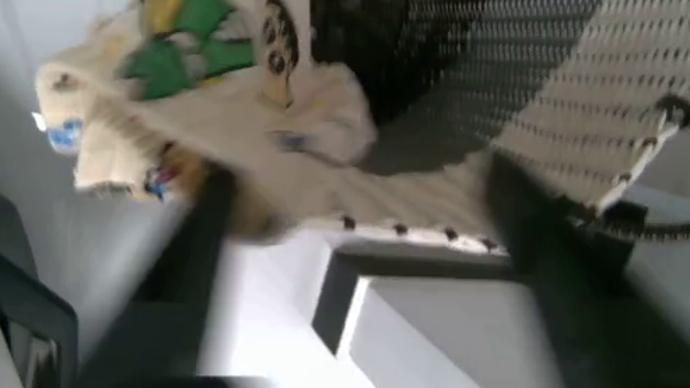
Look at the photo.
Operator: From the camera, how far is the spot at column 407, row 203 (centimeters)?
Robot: Maybe 31.1 centimeters.
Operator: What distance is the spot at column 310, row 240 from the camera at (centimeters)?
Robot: About 77.2 centimeters.
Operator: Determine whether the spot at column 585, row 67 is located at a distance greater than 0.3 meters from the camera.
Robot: yep
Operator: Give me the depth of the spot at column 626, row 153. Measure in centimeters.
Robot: 34.7 centimeters.
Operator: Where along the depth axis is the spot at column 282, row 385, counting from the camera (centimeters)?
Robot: Maybe 87.4 centimeters.
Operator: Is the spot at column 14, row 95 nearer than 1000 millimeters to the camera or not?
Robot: yep
